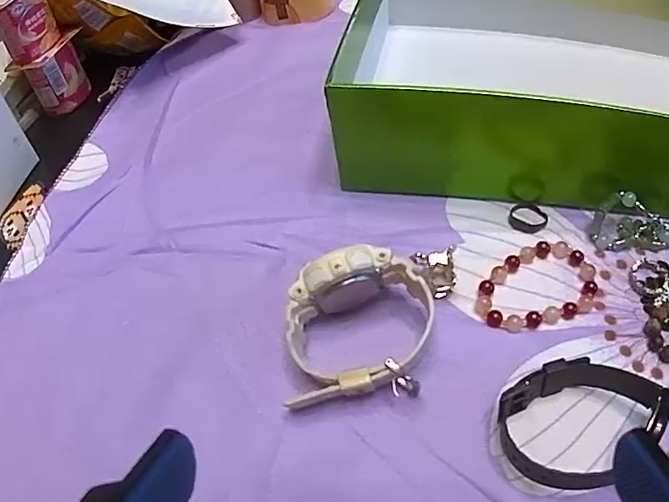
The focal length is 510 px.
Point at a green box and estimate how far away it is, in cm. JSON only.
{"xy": [464, 63], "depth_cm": 36.0}
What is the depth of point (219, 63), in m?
0.377
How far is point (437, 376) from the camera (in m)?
0.225
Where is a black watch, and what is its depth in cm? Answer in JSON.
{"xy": [556, 376], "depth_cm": 21.2}
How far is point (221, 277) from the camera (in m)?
0.257
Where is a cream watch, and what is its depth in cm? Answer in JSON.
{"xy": [344, 279], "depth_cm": 21.4}
